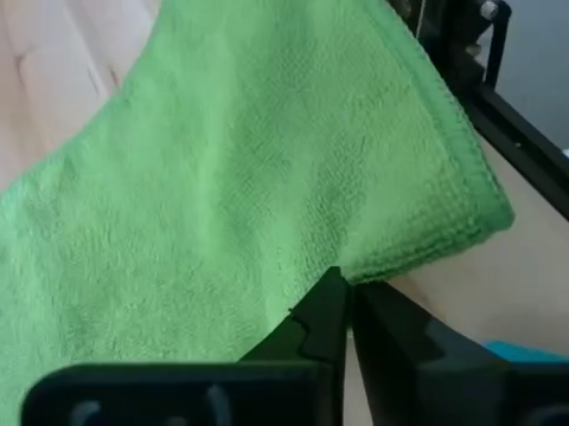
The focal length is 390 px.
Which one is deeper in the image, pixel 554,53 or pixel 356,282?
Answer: pixel 554,53
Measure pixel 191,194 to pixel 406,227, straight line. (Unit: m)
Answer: approx. 0.11 m
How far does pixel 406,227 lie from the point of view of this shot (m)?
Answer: approx. 0.09 m
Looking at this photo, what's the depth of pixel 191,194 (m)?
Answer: approx. 0.18 m
